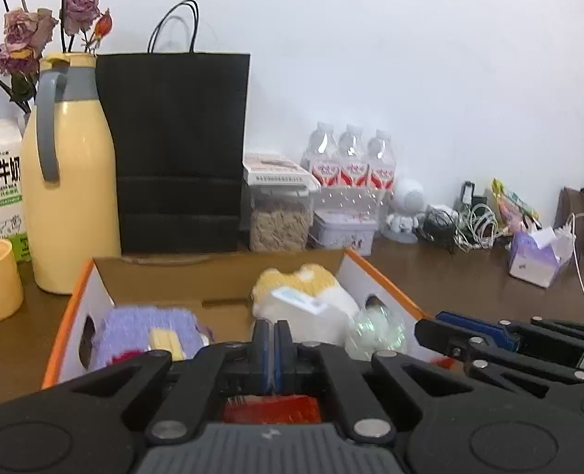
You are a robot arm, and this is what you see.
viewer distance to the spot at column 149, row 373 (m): 0.079
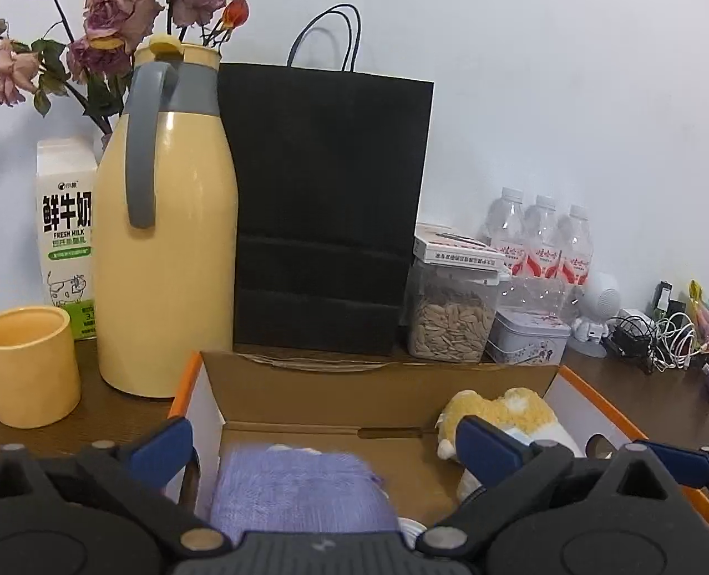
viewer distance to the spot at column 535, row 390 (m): 0.357
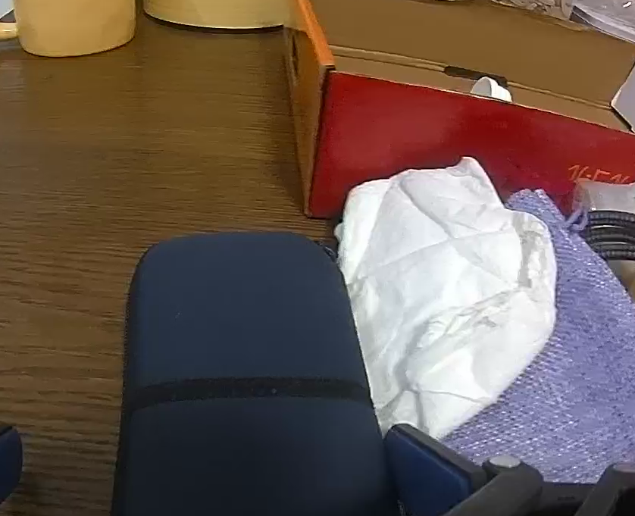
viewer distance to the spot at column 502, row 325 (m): 0.167
